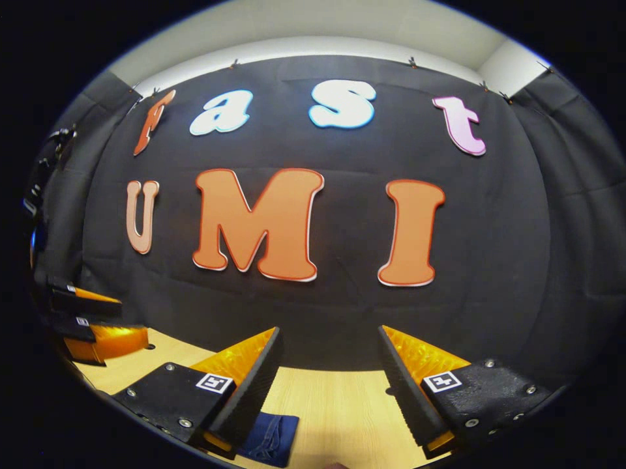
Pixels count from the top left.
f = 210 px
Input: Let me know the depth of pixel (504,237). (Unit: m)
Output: 0.394 m
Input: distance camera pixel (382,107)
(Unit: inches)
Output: 16.4 in
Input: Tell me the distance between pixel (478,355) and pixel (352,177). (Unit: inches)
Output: 31.5 in
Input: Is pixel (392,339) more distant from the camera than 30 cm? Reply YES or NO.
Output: NO
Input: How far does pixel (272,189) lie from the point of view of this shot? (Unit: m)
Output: 0.456 m
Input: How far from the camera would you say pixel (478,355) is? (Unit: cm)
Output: 42.3 cm
